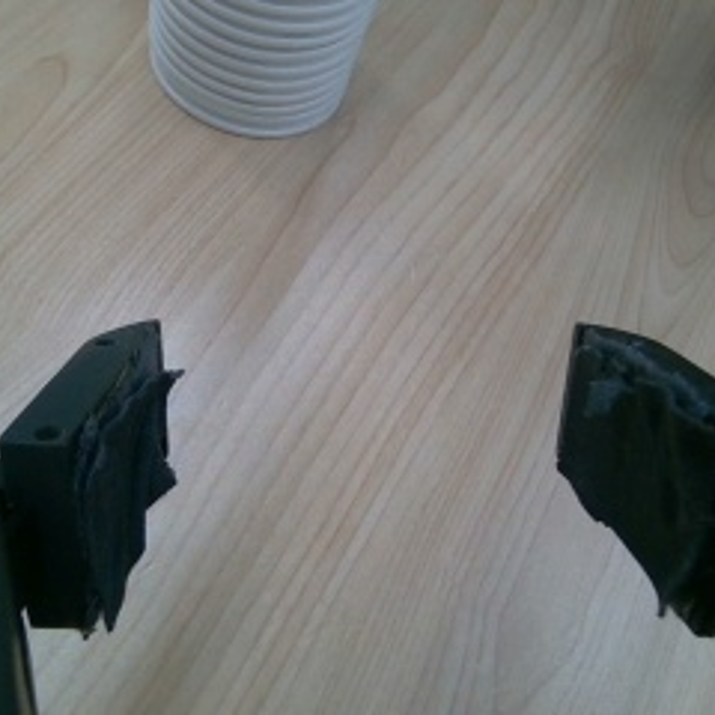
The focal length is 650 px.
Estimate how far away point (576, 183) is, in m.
0.247
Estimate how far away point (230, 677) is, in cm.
15.3
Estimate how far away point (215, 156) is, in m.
0.217
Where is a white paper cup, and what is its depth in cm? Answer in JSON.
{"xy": [254, 58], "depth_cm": 19.4}
